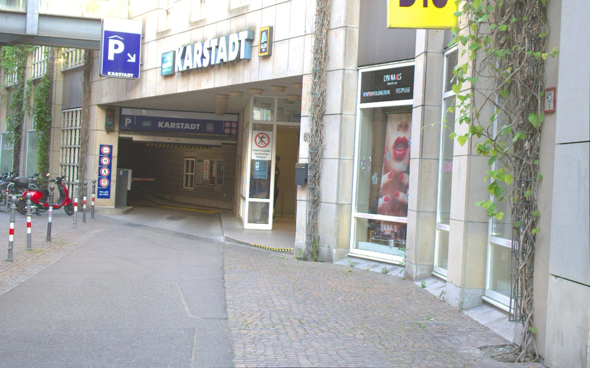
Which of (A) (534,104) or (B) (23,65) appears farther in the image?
(B) (23,65)

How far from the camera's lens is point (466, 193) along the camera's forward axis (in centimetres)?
1227

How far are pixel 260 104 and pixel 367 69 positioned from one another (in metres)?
7.01

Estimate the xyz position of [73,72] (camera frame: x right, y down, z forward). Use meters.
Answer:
(-7.62, -3.72, 36.60)

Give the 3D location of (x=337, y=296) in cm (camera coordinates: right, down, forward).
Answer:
(55, 144, 1309)

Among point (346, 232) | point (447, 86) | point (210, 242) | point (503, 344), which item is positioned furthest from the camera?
point (210, 242)

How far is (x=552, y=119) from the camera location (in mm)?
8745

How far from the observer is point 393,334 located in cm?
1013

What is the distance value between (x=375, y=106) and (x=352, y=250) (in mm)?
2417

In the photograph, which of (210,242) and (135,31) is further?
(135,31)

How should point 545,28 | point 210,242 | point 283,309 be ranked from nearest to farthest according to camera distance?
point 545,28, point 283,309, point 210,242

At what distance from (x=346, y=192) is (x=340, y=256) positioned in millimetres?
1067

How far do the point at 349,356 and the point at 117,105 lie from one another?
78.3 ft

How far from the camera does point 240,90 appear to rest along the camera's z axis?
909 inches

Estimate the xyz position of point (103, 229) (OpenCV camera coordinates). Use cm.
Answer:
(-445, 116, 2475)

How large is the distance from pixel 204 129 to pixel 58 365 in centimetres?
2395

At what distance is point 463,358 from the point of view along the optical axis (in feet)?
29.2

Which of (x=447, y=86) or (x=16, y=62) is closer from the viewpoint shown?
(x=447, y=86)

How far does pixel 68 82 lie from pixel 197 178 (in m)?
5.96

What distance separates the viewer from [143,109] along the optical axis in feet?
105

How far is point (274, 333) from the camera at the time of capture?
9843 millimetres

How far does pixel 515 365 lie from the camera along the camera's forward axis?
8.77 m

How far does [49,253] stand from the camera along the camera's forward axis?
60.8 ft
